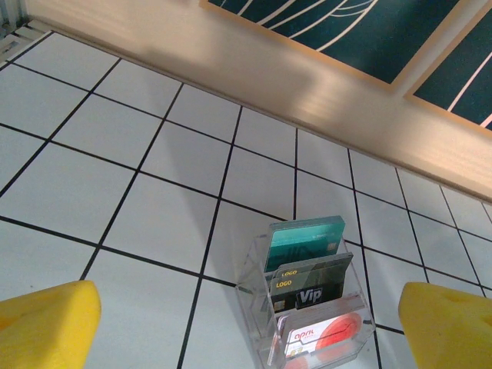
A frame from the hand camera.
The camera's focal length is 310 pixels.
Prompt: If a banner gradually covered the image from the bottom up, which of the red-pink card @ (327, 338) or the teal card @ (304, 240) would be hidden first?
Response: the red-pink card

Prompt: To slide the red-pink card @ (327, 338) to the nearest side edge of the photo, which way should it move, right or left?
Response: right

